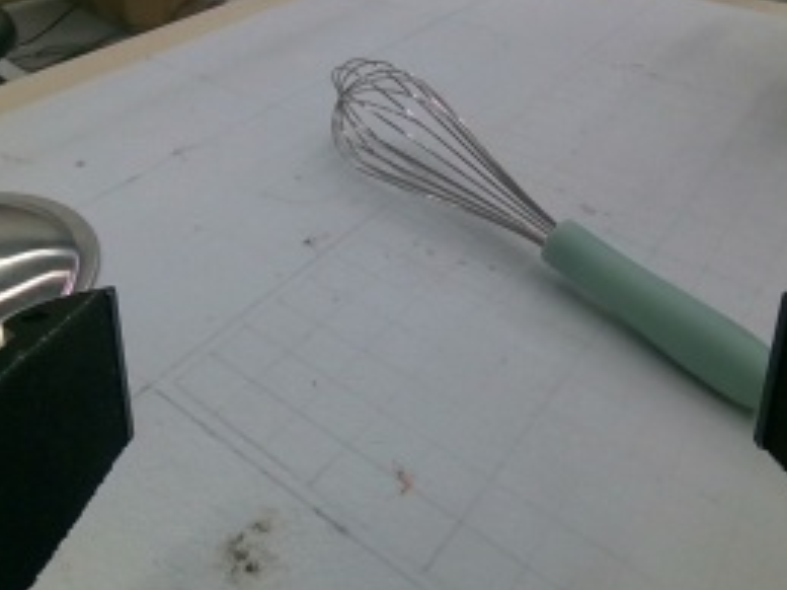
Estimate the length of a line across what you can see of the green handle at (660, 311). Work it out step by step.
True size ≈ 2.2 cm
Endpoints: (645, 333), (677, 288)
Size in pixels = √((677 − 645)² + (333 − 288)²) = 55 px
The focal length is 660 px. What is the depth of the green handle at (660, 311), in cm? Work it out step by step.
Depth = focal length × true size / size in pixels = 660 × 2.2 / 55 = 26.4 cm
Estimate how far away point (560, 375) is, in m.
0.260
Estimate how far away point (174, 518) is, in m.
0.213
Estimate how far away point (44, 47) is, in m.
2.096
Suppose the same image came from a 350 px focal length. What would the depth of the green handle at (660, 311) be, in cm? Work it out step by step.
Depth = focal length × true size / size in pixels = 350 × 2.2 / 55 = 14.0 cm
